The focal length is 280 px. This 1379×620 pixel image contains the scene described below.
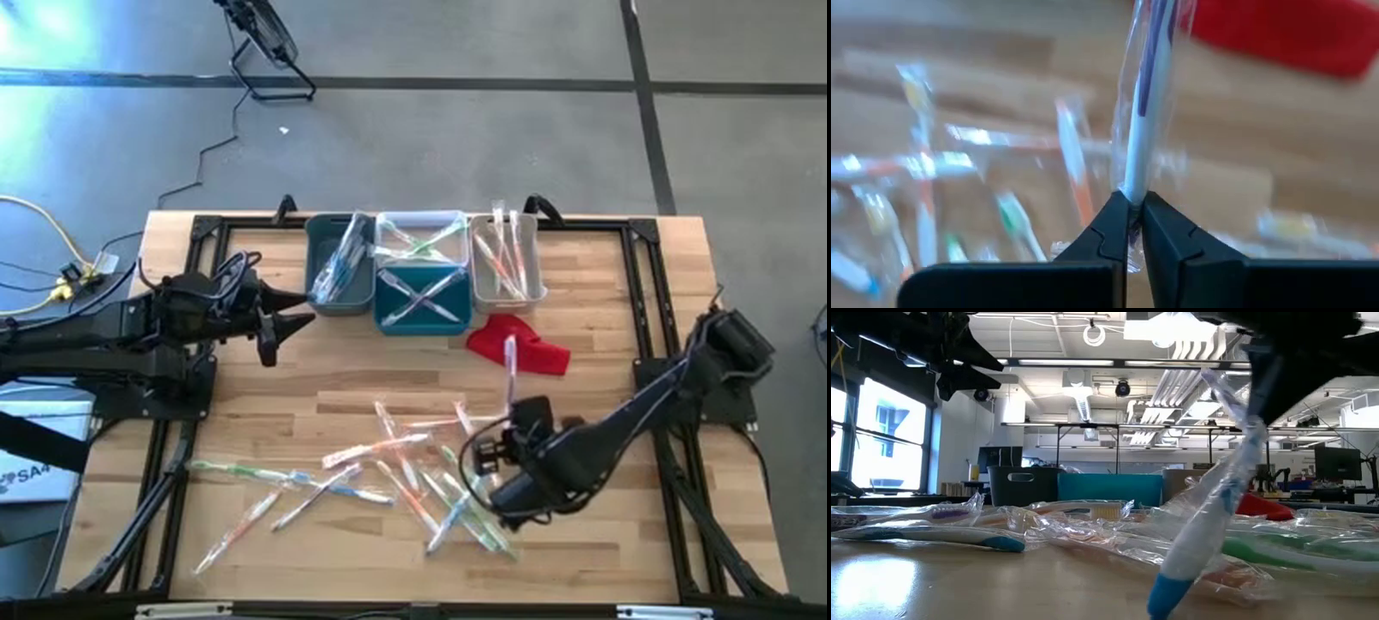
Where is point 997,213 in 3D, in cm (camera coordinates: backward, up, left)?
(-22.3, -4.9, 9.1)

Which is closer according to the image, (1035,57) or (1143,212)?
(1143,212)

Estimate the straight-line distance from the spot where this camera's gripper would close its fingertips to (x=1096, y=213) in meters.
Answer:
0.105

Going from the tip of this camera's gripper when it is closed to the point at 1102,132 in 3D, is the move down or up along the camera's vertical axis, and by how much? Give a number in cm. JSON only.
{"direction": "up", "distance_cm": 3.6}

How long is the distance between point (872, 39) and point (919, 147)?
148 millimetres

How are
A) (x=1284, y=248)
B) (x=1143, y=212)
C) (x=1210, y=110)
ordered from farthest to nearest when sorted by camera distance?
(x=1210, y=110) > (x=1284, y=248) > (x=1143, y=212)

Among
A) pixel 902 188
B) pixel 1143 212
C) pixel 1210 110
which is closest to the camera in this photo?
pixel 1143 212

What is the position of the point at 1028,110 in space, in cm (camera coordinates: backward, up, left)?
(-24.0, 3.8, 7.1)

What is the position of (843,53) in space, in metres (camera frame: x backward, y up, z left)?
(-0.296, 0.108, 0.289)

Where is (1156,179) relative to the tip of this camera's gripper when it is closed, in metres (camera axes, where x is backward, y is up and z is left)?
(-0.098, -0.001, -0.024)

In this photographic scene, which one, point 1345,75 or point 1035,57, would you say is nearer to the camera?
point 1345,75

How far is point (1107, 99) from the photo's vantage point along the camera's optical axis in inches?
9.04

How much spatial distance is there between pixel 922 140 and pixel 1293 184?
309 mm

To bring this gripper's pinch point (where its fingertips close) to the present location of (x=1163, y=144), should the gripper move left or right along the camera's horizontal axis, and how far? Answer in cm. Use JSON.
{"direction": "right", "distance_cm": 3.0}

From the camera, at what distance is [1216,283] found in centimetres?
4.5

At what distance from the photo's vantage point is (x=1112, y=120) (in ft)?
0.737

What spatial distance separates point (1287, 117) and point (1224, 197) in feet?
0.250

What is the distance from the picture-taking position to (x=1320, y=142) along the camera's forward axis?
0.194 metres

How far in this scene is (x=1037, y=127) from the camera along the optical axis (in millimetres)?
235

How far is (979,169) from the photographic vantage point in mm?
235

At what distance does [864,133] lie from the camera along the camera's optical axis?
0.266 metres

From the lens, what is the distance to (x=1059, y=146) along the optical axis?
22.7 centimetres

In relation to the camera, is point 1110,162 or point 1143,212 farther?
point 1110,162

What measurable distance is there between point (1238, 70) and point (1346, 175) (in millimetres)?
105

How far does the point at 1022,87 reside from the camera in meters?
0.247

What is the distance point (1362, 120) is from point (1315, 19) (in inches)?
3.05

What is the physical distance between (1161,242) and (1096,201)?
141mm
